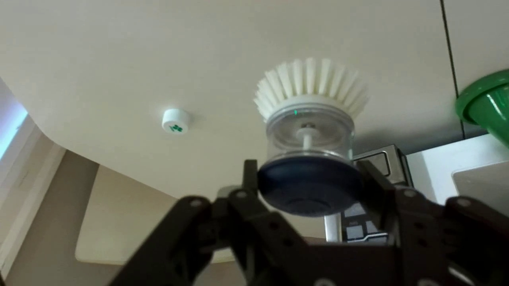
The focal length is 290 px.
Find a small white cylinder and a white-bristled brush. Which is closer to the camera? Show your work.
Small white cylinder: at (175, 118), depth ≈ 31.8 cm
White-bristled brush: at (309, 127), depth ≈ 16.2 cm
Compare the depths: 16.2 < 31.8
Answer: white-bristled brush
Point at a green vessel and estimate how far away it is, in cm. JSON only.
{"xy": [491, 107], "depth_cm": 25.9}
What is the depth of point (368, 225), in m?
0.290
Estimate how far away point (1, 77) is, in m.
0.288
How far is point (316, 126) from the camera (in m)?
0.162
